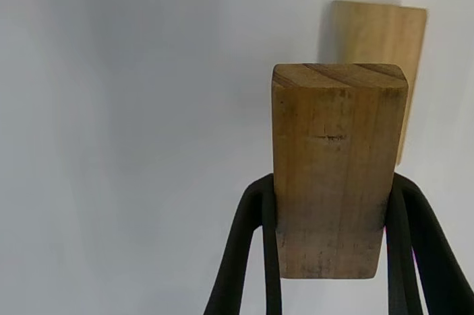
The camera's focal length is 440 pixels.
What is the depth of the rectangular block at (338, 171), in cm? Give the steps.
Real size ≈ 3.3 cm
Opposite edges: (273, 171), (394, 171)
Apparent size = 394 - 273 = 121 px
Depth = focal length · real size / apparent size = 440 · 3.3 / 121 = 12.0 cm
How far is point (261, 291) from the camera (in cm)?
26.9
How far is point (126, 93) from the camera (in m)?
0.217
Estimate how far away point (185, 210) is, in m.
0.245
